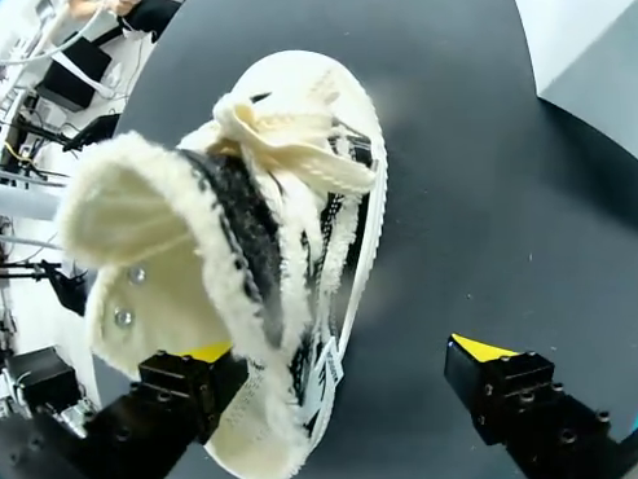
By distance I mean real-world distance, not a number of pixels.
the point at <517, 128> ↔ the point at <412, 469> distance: 27 cm.
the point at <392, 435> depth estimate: 15 cm.
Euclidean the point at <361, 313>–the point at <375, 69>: 17 cm.
